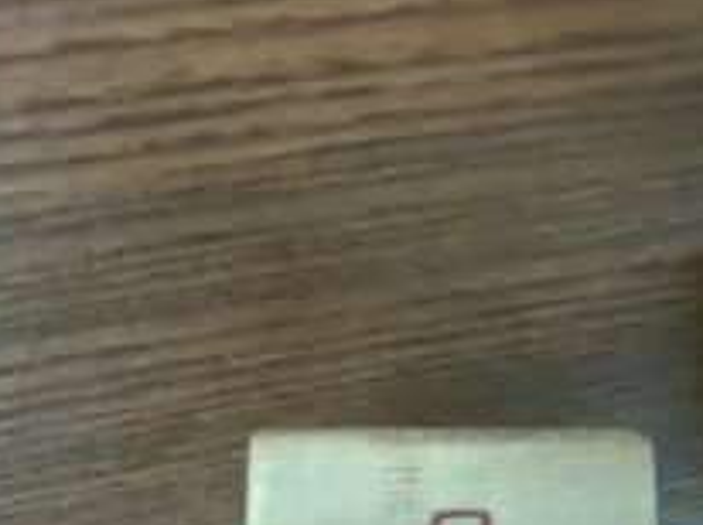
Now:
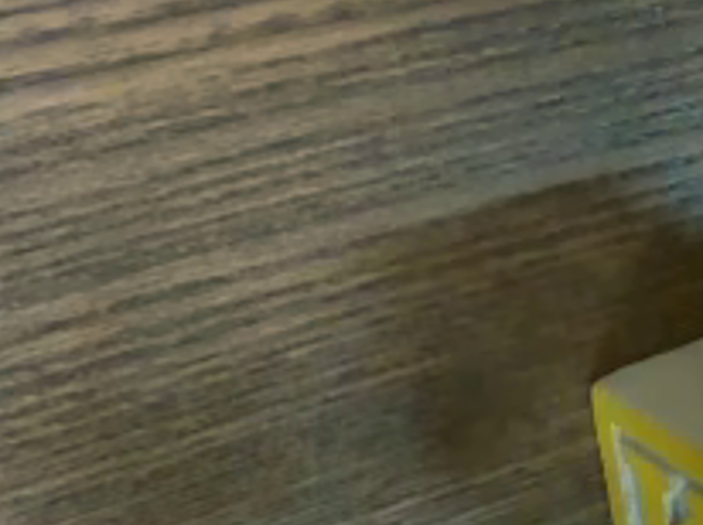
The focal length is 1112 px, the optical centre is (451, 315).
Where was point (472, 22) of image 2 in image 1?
[377, 145]
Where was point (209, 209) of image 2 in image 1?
[135, 286]
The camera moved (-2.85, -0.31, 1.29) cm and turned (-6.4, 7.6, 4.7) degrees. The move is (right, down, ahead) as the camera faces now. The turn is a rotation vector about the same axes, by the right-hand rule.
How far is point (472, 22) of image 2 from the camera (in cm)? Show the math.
Same point in image 1: (377, 145)
Lens distortion: small
With the camera's turn undone = (377, 145) rotated by (6.4, -7.6, -4.7) degrees = (203, 24)
Disparity in x = 203 - 472 = -269 px
Pixels from centre = 203 - 451 = -248 px
Depth = (focal length · move right - pixels from centre · move ahead) / disparity = (1112 · (-2.85) - (-248) · 1.29) / (-269) = (-3169.2 - (-319.92)) / (-269) = -2849.28 / (-269) = 10.6 cm
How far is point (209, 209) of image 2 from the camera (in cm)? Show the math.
Same point in image 1: (135, 286)
Lens distortion: small
With the camera's turn undone = (135, 286) rotated by (6.4, -7.6, -4.7) degrees = (-42, 190)
Disparity in x = -42 - 209 = -251 px
Pixels from centre = -42 - 451 = -493 px
Depth = (focal length · move right - pixels from centre · move ahead) / disparity = (1112 · (-2.85) - (-493) · 1.29) / (-251) = (-3169.2 - (-635.97)) / (-251) = -2533.23 / (-251) = 10.1 cm
